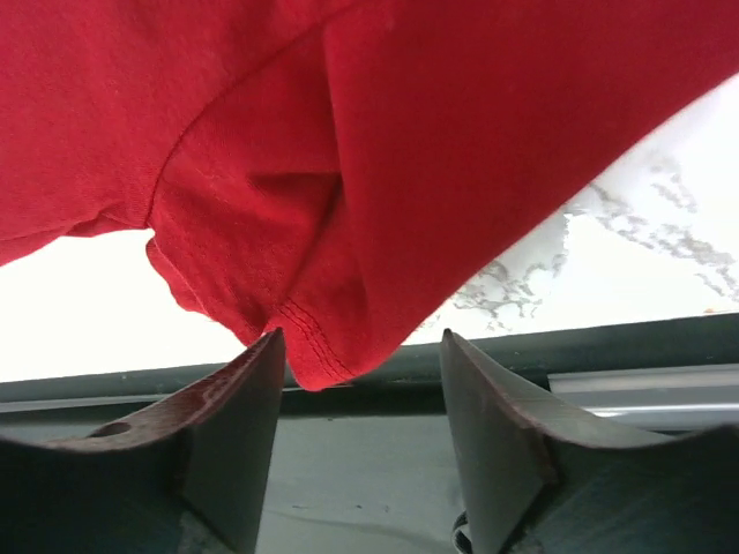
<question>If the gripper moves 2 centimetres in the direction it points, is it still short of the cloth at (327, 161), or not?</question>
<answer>Yes</answer>
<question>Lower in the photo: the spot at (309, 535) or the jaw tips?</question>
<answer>The spot at (309, 535)</answer>
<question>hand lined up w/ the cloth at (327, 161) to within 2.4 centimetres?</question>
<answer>No</answer>
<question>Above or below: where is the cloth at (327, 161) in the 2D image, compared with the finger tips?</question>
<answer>Above</answer>
